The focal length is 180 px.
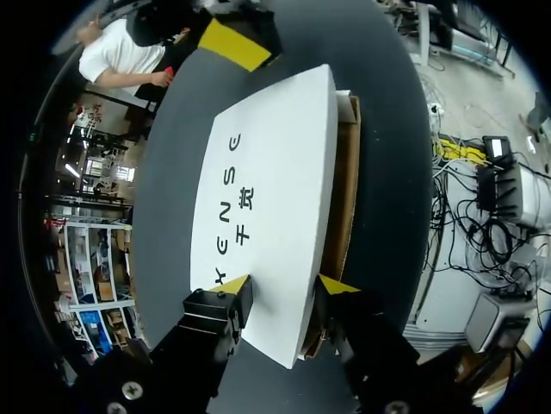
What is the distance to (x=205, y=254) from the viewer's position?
6.12 inches

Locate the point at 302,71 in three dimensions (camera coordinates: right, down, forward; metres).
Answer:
(0.024, -0.176, 0.174)

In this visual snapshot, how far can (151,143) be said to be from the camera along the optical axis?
42.3 centimetres

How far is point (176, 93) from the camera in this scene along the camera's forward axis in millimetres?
392

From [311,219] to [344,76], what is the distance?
16.7 cm

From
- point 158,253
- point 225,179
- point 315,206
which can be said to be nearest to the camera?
point 315,206

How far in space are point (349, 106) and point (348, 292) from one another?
12.7 cm

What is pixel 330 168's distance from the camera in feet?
0.332

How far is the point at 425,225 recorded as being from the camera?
0.108 metres

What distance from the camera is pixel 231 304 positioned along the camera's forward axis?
7.3 cm

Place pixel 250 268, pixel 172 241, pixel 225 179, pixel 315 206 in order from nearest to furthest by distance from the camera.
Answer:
pixel 315 206 < pixel 250 268 < pixel 225 179 < pixel 172 241

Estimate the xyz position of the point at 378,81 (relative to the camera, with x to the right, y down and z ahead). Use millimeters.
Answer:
(96, -132, 128)

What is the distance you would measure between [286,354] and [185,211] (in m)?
0.252

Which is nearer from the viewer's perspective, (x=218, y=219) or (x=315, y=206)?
(x=315, y=206)

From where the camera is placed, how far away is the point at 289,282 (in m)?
0.102

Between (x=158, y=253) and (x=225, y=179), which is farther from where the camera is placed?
(x=158, y=253)

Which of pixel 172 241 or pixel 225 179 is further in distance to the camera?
pixel 172 241

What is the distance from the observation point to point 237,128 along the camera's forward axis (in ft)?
0.466

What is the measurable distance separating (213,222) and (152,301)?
0.430m

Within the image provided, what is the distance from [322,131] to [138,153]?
13.978 feet

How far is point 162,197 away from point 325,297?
14.73 inches

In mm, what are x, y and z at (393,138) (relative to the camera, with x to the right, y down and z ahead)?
(93, -63, 124)

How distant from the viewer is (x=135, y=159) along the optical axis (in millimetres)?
2762
